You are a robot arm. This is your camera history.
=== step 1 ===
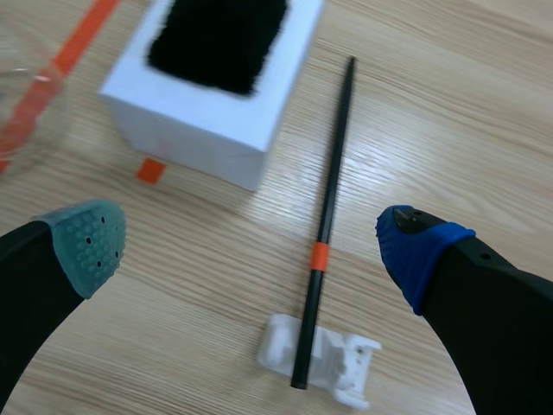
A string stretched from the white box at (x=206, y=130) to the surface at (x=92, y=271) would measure 13 cm.
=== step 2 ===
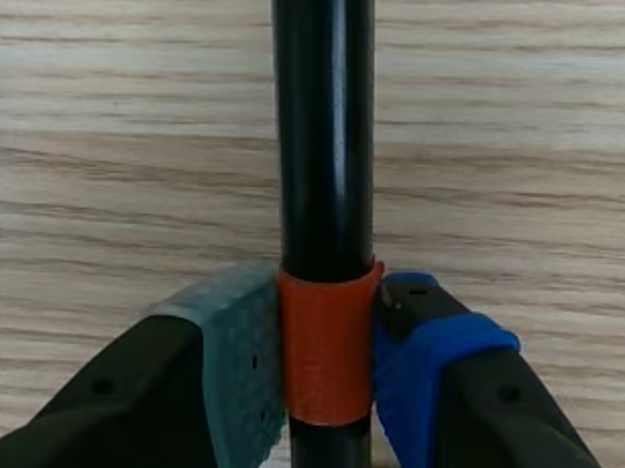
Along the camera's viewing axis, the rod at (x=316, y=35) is 9 cm out.
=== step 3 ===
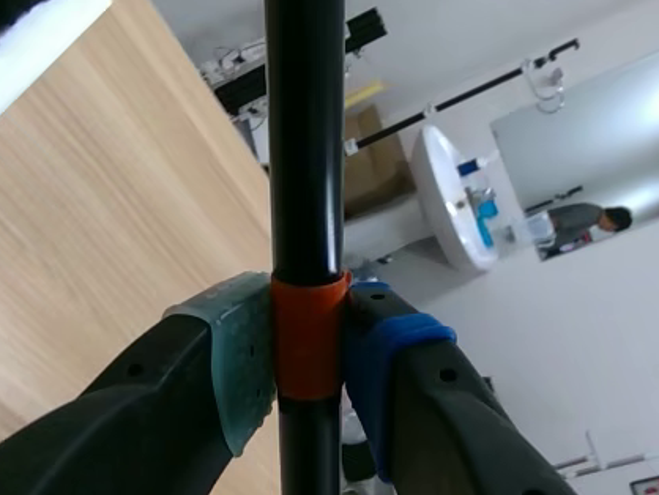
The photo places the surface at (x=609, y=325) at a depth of 232 cm.
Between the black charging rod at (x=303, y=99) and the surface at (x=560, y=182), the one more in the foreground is the black charging rod at (x=303, y=99).
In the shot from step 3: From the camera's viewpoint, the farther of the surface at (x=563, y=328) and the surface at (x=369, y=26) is the surface at (x=563, y=328).
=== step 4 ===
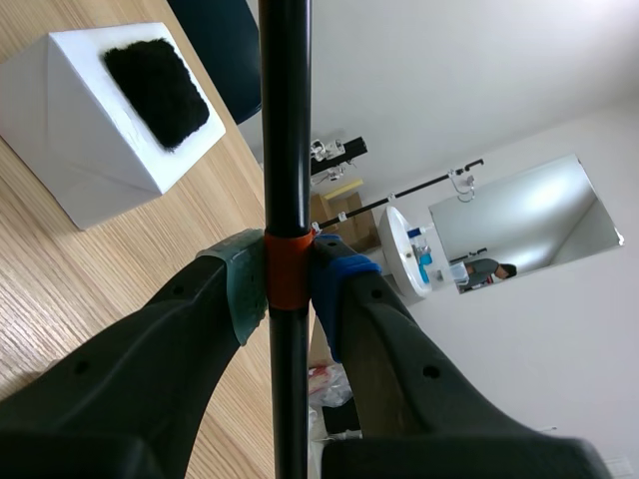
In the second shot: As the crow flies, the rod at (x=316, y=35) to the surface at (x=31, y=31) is 5 cm.
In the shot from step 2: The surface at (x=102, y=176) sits 13 cm from the camera.
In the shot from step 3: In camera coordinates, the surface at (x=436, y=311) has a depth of 246 cm.
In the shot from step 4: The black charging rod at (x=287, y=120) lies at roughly 9 cm from the camera.
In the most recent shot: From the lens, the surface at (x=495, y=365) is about 229 cm away.
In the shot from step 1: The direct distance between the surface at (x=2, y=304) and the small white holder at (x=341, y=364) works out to 20 cm.
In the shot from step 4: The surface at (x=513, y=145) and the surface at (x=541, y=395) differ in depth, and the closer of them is the surface at (x=541, y=395).
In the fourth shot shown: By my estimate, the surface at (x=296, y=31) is 9 cm from the camera.
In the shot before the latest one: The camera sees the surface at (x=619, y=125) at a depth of 244 cm.
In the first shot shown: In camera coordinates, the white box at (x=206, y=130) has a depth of 21 cm.
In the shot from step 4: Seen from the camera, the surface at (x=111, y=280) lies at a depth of 30 cm.
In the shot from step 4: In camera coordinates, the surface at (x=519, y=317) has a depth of 233 cm.
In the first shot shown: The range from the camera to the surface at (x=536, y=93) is 35 cm.
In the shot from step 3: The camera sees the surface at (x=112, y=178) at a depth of 42 cm.
